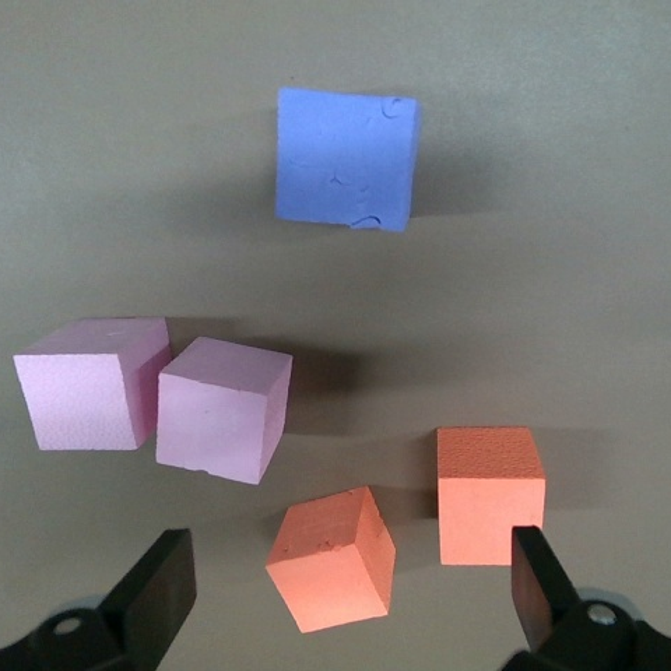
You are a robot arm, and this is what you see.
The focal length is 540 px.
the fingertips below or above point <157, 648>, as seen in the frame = above
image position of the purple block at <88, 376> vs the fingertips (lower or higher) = higher
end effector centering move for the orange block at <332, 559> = 0.02 meters to the left, 0.09 meters down
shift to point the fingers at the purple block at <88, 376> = 0.15 meters to the left, 0.02 meters up
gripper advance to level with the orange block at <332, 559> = 0.15 meters
